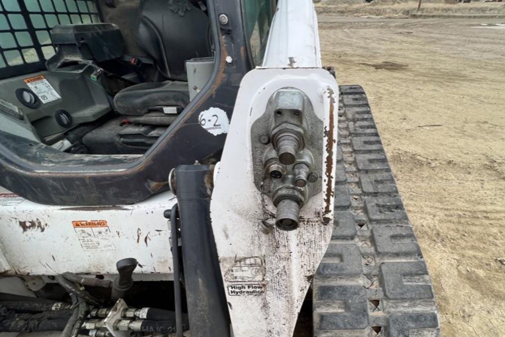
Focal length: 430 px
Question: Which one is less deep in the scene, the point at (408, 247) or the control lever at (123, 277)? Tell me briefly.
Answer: The closer one is the control lever at (123, 277).

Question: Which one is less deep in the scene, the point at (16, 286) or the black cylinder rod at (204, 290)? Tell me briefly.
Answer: The closer one is the black cylinder rod at (204, 290).

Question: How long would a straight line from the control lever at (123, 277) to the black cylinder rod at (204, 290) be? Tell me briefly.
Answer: Close to 28 cm.

